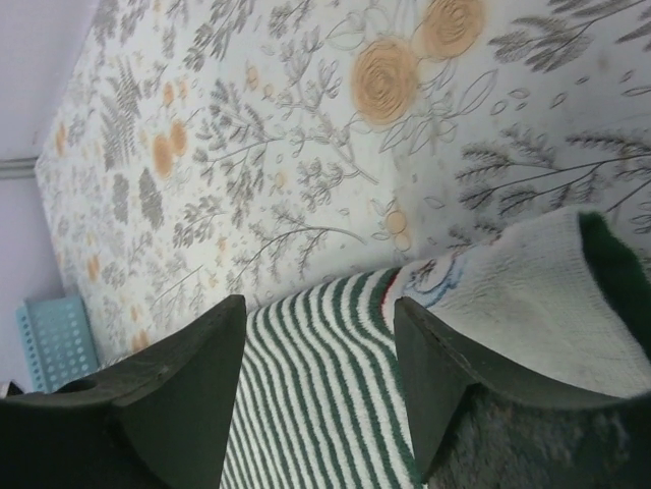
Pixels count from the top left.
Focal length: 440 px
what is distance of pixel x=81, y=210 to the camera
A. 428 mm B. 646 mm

B

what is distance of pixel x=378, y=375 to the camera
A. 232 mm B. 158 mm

A

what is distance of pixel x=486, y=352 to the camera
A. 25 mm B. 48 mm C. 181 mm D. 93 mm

D

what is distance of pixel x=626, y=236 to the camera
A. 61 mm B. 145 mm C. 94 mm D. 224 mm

B

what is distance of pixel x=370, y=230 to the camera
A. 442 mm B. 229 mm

B

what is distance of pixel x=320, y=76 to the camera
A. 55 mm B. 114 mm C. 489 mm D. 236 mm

D

